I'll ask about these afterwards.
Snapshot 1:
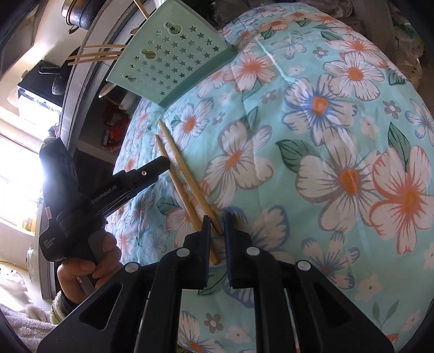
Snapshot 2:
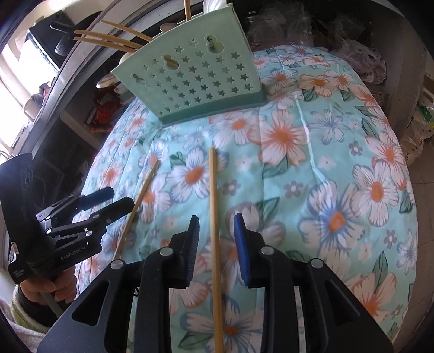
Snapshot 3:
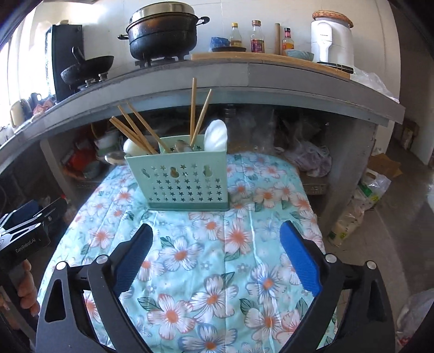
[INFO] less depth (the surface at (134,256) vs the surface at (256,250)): the surface at (134,256)
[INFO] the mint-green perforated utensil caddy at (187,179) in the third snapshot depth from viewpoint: 29.8 centimeters
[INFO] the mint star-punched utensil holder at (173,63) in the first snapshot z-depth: 20.9 centimeters
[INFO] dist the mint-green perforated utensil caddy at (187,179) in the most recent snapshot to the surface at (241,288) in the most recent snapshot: 20.5 centimeters
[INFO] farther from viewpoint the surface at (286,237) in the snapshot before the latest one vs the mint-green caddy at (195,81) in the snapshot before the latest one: the mint-green caddy at (195,81) in the snapshot before the latest one
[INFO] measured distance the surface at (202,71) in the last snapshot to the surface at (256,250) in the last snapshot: 37.4 centimeters
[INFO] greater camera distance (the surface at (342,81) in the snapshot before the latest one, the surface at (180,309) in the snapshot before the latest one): the surface at (342,81) in the snapshot before the latest one
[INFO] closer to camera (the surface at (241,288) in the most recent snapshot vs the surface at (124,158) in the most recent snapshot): the surface at (241,288) in the most recent snapshot
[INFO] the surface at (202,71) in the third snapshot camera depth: 31.1 centimeters
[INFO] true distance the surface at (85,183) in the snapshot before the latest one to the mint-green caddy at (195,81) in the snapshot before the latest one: 31.3 centimeters
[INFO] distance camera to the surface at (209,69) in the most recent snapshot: 30.8 centimeters
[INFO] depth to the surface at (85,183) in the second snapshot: 29.1 centimeters
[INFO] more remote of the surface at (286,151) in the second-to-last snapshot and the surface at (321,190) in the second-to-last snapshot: the surface at (286,151) in the second-to-last snapshot
